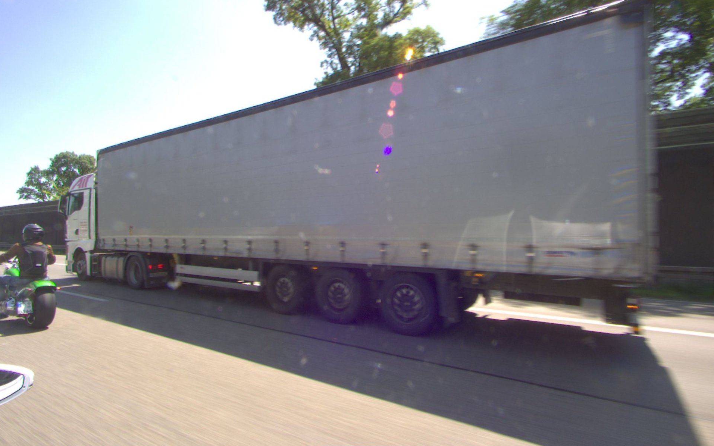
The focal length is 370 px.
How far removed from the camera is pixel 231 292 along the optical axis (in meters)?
9.92

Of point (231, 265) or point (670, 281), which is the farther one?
point (231, 265)

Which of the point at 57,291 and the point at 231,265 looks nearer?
the point at 57,291

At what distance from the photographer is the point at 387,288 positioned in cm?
616

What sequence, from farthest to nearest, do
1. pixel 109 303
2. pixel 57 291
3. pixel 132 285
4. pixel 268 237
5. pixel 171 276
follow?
pixel 132 285 > pixel 171 276 > pixel 109 303 > pixel 268 237 > pixel 57 291

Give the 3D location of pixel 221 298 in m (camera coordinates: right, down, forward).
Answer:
(-3.32, 1.76, 8.90)

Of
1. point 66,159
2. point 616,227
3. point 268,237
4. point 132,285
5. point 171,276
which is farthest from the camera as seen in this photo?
point 66,159

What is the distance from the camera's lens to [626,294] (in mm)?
4400

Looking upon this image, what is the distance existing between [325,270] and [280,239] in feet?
3.37

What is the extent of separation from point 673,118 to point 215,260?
879 centimetres

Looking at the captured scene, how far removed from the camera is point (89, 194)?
468 inches

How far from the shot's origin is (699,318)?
6888 millimetres

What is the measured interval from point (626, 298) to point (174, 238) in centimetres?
910

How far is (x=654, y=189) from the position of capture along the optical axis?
3899 mm

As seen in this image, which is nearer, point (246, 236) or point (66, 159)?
point (246, 236)

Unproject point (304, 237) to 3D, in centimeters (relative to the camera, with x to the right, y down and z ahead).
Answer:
(-95, 25, 666)

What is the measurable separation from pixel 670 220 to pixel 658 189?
0.33 m

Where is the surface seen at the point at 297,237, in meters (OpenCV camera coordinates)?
(-1.09, 0.25, 6.68)

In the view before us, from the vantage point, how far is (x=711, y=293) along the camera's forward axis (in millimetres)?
9075

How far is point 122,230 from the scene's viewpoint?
416 inches

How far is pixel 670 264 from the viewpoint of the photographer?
3.78 meters

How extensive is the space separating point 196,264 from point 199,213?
1.64 m

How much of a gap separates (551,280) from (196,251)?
23.8 feet
